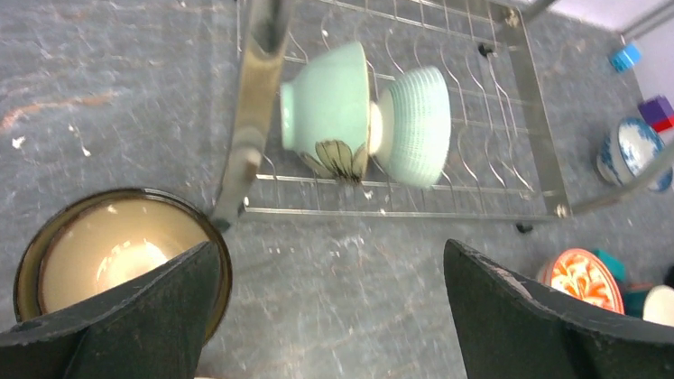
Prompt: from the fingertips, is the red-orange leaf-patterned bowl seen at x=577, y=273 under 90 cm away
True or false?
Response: true

